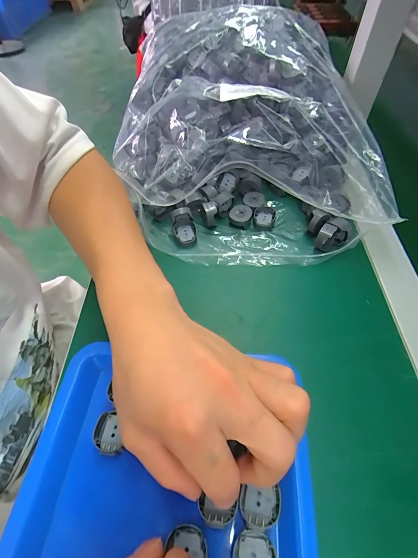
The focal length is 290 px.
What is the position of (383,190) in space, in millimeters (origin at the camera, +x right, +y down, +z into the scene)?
(181, -92, 301)

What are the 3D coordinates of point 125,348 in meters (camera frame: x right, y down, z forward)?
(-0.050, 0.041, 0.173)

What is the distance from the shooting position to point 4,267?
0.243 metres

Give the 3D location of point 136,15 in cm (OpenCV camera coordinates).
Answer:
(-34.3, -124.6, 137.6)

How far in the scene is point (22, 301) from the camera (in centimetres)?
26.1

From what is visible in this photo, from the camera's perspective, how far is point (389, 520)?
188mm

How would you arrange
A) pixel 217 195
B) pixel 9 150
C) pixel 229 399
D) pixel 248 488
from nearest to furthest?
pixel 229 399 < pixel 248 488 < pixel 9 150 < pixel 217 195

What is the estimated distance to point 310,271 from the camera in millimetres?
300

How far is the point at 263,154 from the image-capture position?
0.320m

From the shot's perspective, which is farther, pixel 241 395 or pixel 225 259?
pixel 225 259

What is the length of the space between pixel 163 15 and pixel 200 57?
1.519ft

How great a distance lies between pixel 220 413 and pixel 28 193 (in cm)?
24.4

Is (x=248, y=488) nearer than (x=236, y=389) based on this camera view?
No

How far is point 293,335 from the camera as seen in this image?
26.6cm

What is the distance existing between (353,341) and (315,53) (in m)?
0.357

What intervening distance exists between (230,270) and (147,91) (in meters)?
0.281

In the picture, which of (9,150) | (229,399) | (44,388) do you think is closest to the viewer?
(229,399)

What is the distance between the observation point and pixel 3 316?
0.249 meters

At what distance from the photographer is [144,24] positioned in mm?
1370

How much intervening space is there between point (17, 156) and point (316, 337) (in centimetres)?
29.4

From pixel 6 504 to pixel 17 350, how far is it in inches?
5.92

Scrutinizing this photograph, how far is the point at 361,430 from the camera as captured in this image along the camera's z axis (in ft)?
0.721

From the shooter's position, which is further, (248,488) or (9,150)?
(9,150)
